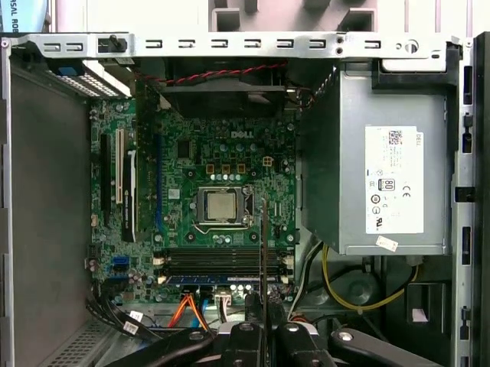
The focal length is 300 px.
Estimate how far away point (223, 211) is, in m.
0.354
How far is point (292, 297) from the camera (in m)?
0.359
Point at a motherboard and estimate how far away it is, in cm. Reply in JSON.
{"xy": [182, 186], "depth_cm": 35.9}
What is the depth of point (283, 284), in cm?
35.1
